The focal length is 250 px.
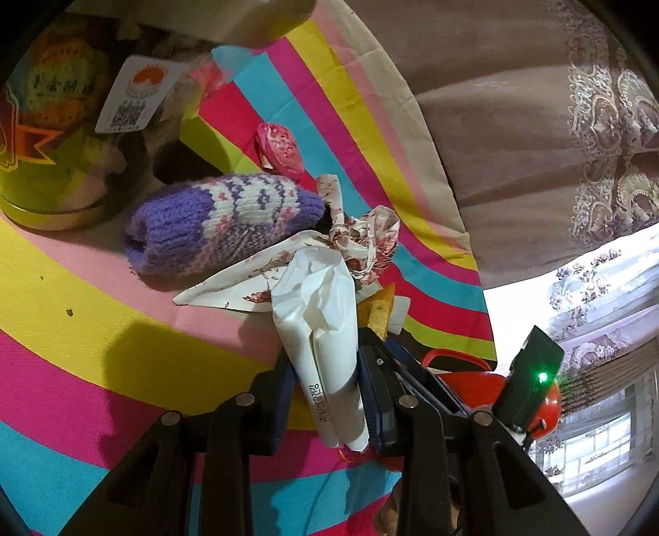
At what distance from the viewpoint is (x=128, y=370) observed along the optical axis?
0.311ft

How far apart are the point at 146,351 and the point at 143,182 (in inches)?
3.71

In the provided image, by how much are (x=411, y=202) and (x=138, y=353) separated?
47.8cm

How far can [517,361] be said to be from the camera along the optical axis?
11.0cm

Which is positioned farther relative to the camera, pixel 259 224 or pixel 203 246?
pixel 259 224

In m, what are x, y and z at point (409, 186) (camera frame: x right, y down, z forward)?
(0.152, -0.176, 0.425)

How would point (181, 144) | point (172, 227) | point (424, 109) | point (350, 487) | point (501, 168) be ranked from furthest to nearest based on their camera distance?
point (501, 168)
point (424, 109)
point (350, 487)
point (181, 144)
point (172, 227)

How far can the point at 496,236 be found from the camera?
509 mm

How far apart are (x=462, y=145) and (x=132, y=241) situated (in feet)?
1.57

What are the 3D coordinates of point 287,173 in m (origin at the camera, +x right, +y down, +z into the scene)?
(-0.039, -0.112, 0.243)

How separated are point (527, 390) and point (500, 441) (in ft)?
0.25

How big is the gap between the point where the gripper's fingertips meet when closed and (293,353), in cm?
3.5

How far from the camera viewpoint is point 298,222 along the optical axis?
0.17 metres

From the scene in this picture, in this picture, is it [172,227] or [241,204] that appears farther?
[241,204]

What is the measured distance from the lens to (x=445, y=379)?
0.869 ft

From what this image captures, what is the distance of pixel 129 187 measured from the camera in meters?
0.10

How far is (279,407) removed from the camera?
81mm

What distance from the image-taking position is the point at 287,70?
0.23 meters

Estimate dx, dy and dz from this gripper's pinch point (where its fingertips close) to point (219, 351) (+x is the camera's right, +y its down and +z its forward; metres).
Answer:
(-0.066, 0.008, 0.016)

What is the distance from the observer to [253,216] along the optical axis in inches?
4.82

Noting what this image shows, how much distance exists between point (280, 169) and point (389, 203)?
0.871 feet

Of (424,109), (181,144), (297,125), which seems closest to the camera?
(181,144)

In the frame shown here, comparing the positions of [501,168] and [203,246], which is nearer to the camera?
[203,246]

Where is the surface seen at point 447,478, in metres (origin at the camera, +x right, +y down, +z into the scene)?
(0.030, 0.048, 0.044)

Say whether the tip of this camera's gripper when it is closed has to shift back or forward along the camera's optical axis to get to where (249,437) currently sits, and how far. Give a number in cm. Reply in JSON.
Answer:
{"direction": "back", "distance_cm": 6.4}

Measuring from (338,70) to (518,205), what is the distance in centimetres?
46.4

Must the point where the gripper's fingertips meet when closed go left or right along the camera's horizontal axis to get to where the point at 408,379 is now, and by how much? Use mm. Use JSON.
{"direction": "right", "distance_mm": 50}
